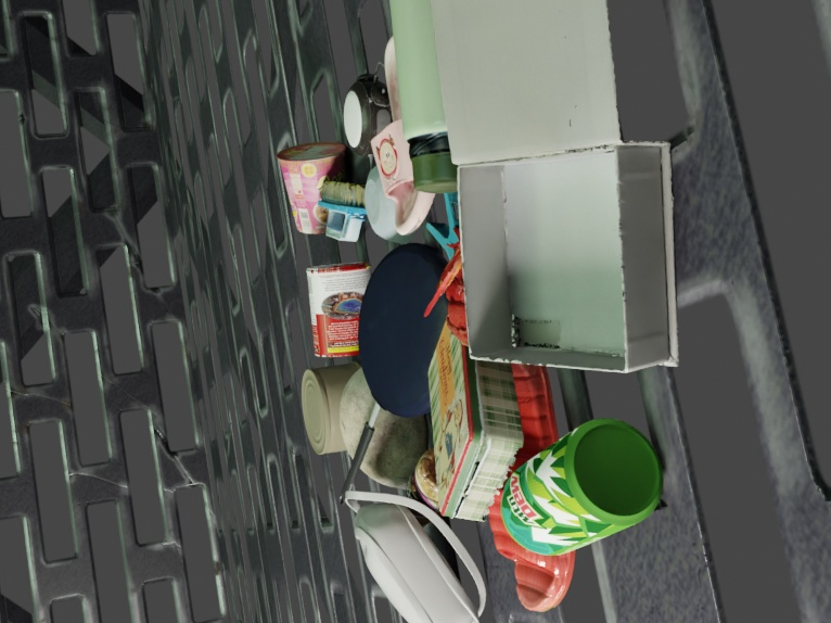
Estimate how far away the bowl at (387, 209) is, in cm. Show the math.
Opposite edges: (370, 169), (401, 243)
Actual span ≈ 9.6 cm
Apparent span = √((401 - 370)² + (243 - 169)²) = 80 px
Focal length ≈ 1000 px
Depth = focal length · actual span / apparent span = 1000 · 9.6 / 80 = 120.0 cm
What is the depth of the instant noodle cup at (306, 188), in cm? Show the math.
Opposite edges: (311, 143), (311, 234)
Actual span ≈ 12.8 cm
Apparent span = 234 - 143 = 91 px
Depth = focal length · actual span / apparent span = 1000 · 12.8 / 91 = 140.7 cm
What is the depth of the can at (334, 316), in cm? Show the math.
Opposite edges: (338, 264), (338, 358)
Actual span ≈ 12.5 cm
Apparent span = 358 - 264 = 94 px
Depth = focal length · actual span / apparent span = 1000 · 12.5 / 94 = 133.0 cm
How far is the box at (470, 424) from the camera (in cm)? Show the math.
Opposite edges: (445, 326), (452, 518)
Actual span ≈ 18.0 cm
Apparent span = √((452 - 445)² + (518 - 326)²) = 192 px
Depth = focal length · actual span / apparent span = 1000 · 18.0 / 192 = 93.8 cm
